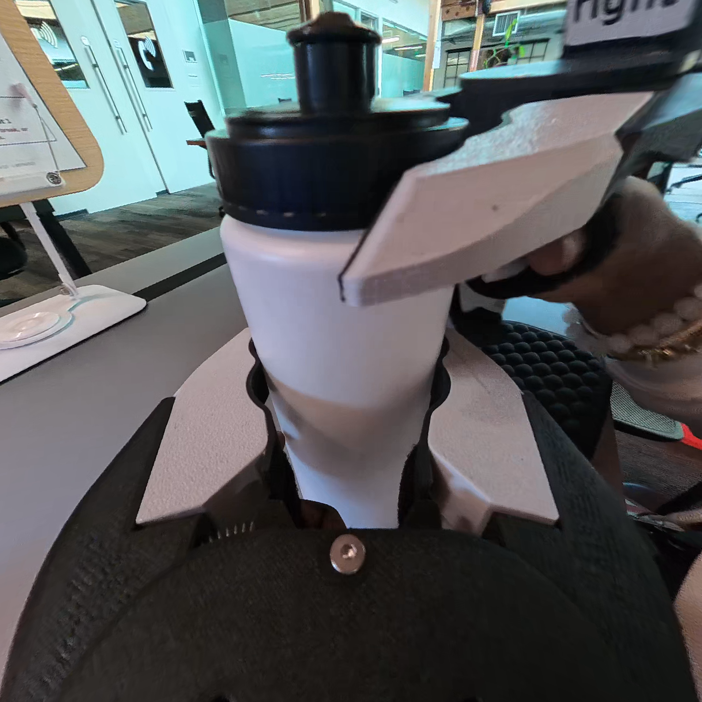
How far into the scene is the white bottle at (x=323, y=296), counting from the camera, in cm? That's 6.6 centimeters.
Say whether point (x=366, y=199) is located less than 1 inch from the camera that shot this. Nope
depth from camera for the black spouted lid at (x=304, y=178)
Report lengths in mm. Somewhere near 55 millimeters.
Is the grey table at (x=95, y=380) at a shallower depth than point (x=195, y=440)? Nope
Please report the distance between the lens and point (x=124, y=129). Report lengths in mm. Somewhere near 3728 millimeters.
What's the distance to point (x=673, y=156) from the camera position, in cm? Roughly 6.6 centimeters.
